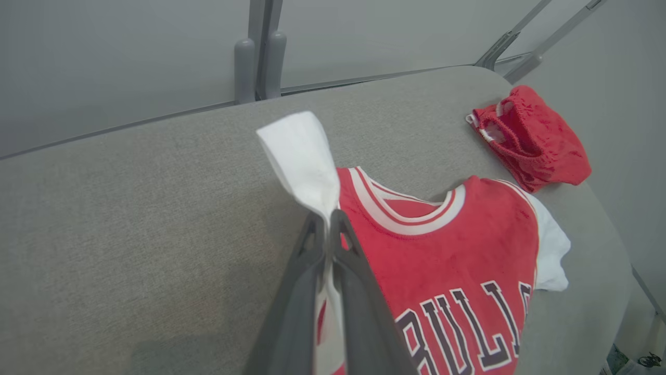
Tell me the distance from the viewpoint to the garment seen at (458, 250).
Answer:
24.2 cm.
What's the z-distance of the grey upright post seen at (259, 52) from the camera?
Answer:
54.0 cm.
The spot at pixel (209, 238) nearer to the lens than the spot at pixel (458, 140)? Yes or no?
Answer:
Yes.
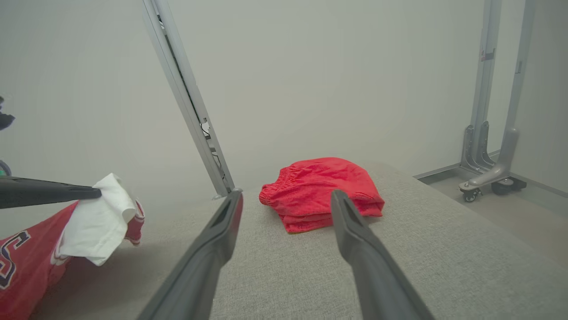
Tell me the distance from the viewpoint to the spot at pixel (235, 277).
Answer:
25.8 cm.
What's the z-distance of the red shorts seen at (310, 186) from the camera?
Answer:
30.9 cm.
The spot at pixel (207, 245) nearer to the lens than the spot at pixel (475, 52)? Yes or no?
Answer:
Yes.
